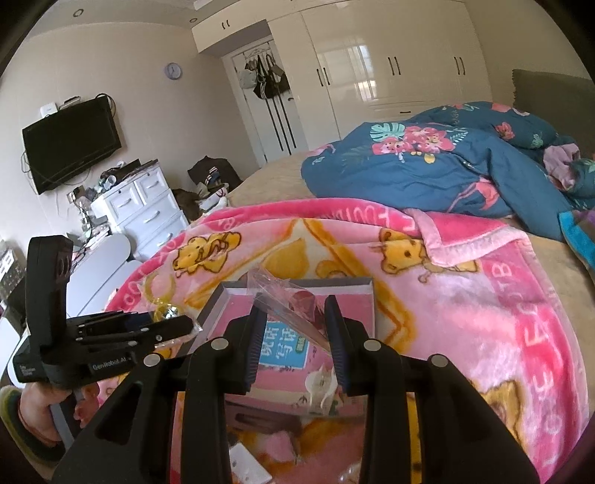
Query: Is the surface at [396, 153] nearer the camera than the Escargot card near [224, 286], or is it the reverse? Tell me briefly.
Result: I don't see an Escargot card.
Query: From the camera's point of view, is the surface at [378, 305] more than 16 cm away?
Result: yes
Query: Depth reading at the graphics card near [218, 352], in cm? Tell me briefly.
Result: I can't answer that: there isn't a graphics card in the photo.
